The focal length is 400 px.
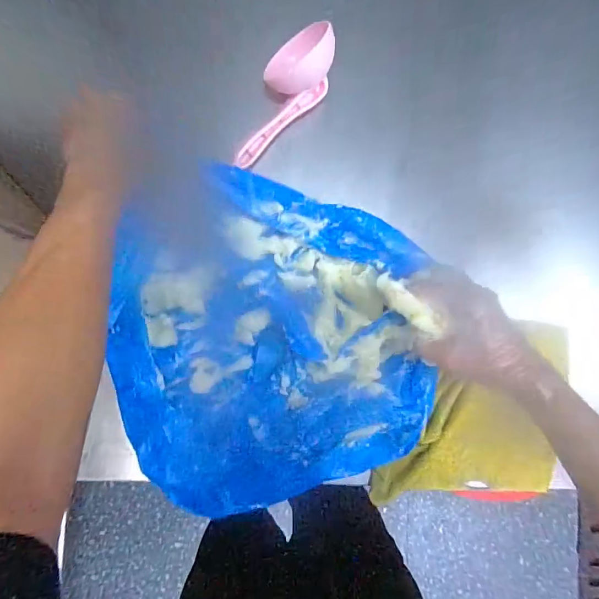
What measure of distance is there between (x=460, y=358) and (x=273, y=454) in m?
0.24

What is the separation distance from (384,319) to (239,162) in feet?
0.86

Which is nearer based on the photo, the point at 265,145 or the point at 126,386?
the point at 126,386

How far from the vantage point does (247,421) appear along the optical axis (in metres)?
0.47

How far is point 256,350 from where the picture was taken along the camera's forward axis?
1.583 feet

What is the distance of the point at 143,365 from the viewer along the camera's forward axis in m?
0.44

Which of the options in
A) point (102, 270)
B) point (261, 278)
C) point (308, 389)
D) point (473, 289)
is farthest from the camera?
point (308, 389)

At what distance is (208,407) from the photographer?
1.512 feet

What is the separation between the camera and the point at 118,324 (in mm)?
448

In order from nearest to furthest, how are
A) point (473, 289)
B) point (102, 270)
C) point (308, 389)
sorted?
point (102, 270), point (473, 289), point (308, 389)

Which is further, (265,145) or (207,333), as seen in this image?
(265,145)

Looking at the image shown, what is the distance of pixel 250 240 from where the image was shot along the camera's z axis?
0.48m

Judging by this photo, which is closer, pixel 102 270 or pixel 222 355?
pixel 102 270

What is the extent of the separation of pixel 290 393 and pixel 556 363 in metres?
0.34

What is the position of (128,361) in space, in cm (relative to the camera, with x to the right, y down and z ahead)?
(-19.2, 6.9, 44.5)

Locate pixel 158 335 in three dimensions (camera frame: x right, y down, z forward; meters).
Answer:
(-0.162, 0.041, 0.457)

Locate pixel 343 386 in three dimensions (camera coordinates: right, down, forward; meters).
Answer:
(0.052, 0.104, 0.475)

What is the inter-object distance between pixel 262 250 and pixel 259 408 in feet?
0.63

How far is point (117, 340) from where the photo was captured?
1.459 ft

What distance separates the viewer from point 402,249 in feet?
1.50

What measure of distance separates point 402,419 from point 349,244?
0.22m

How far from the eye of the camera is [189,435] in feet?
1.47

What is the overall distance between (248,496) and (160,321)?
0.744ft
